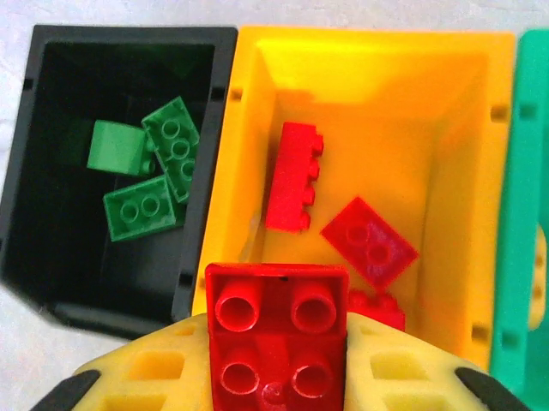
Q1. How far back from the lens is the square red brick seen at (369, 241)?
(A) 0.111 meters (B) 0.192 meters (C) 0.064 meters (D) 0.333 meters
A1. B

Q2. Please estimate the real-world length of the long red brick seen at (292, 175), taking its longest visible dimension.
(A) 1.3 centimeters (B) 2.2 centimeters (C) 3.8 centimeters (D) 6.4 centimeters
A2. D

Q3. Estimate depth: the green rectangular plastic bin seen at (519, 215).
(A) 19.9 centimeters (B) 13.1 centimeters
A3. B

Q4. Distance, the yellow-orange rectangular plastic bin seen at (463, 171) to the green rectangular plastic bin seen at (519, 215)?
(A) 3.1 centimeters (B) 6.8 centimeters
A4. A

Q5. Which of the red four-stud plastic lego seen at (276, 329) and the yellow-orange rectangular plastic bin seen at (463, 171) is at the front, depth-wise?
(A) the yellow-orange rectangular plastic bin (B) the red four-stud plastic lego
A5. B

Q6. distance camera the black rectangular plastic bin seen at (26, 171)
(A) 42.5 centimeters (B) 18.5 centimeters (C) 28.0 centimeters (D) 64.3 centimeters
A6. B

